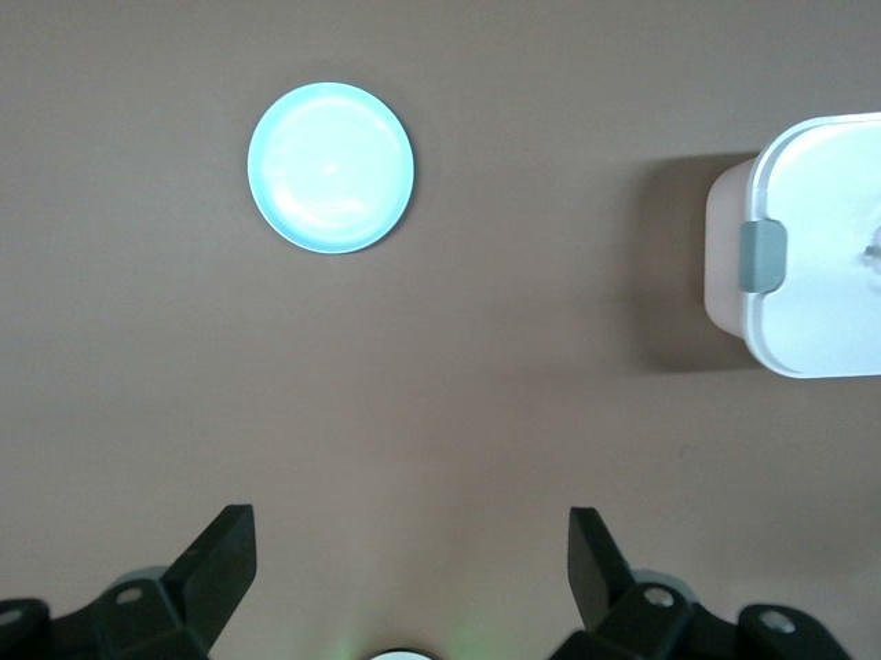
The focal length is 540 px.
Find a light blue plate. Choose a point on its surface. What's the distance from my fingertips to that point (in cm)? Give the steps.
Where the fingertips would meet: pixel (411, 537), depth ≈ 16.4 cm
Light blue plate: pixel (332, 151), depth ≈ 60.4 cm
Forward = object depth − fingertip depth = 60.4 − 16.4 = 44.0 cm
Right of the fingertips ≈ -11.7 cm
Down from the fingertips ≈ -27.1 cm
Distance = √(forward² + right² + down²) = √(44.0² + (-11.7)² + (-27.1)²) = 53.0 cm
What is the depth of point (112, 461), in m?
0.671
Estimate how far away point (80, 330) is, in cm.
64.1
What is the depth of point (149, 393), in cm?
65.6
